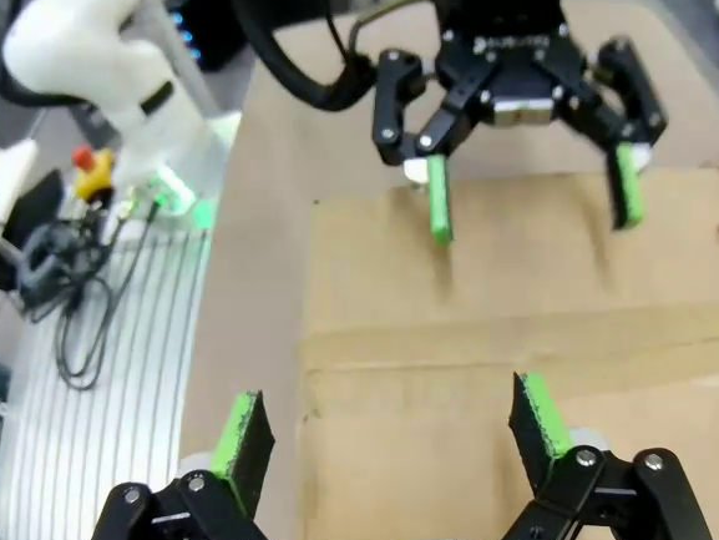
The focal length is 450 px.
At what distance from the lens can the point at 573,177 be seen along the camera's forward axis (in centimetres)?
27.9

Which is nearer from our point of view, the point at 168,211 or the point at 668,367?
the point at 668,367

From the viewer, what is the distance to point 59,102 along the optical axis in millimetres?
448

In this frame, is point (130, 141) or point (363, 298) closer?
point (363, 298)

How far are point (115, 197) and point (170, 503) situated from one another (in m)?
0.823

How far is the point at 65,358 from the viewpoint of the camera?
657mm

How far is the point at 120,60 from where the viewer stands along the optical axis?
0.461 m

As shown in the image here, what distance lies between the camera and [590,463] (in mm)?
87

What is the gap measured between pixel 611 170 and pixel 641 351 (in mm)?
112

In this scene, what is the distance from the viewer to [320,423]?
10.17 inches

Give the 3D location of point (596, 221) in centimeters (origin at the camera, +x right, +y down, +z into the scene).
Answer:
(15.3, -3.3, 26.6)

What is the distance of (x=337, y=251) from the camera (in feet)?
0.976

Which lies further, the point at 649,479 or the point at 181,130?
the point at 181,130

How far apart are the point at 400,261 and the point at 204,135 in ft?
1.691

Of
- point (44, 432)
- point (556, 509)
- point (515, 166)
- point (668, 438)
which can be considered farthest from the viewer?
point (44, 432)

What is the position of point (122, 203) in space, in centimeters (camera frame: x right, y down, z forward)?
(-40.8, -11.8, 70.8)

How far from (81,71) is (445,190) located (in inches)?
18.41

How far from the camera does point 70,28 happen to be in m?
0.377

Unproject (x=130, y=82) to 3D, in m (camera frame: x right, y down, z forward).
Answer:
(-0.291, -0.242, 0.497)

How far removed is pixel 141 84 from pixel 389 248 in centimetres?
44.0

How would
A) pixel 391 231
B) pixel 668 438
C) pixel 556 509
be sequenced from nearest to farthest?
pixel 556 509 → pixel 668 438 → pixel 391 231

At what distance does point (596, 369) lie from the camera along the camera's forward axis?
23.7cm

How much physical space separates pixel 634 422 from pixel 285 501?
9.88 inches
